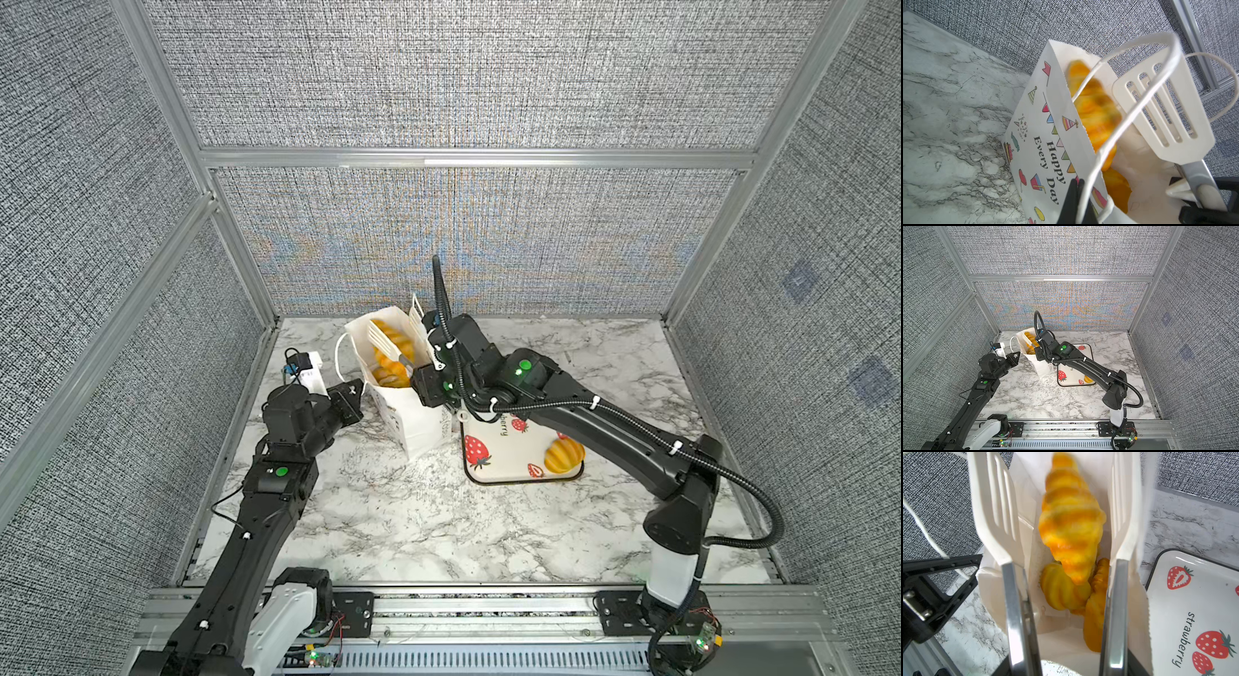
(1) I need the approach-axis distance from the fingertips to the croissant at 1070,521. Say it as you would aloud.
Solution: Nine centimetres.
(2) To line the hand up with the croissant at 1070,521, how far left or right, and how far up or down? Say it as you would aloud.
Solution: Right: zero centimetres, up: six centimetres.
